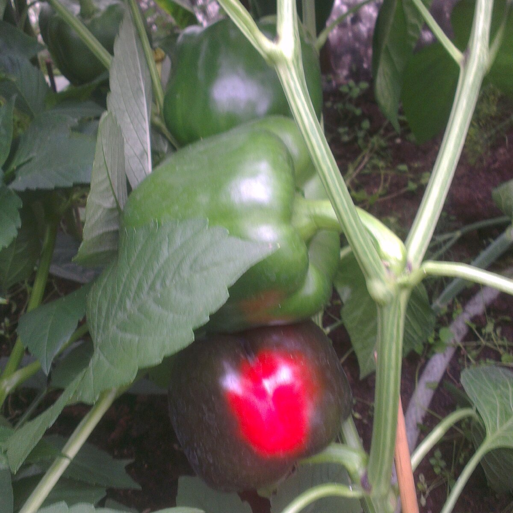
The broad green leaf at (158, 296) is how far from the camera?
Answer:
From where the picture was taken, the broad green leaf at (158, 296) is about 278 mm away.
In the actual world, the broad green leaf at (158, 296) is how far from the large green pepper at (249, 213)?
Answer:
The direct distance between the broad green leaf at (158, 296) and the large green pepper at (249, 213) works out to 55 mm.
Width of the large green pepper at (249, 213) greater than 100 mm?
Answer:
no
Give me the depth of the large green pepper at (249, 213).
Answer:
In this image, the depth of the large green pepper at (249, 213) is roughly 305 mm.
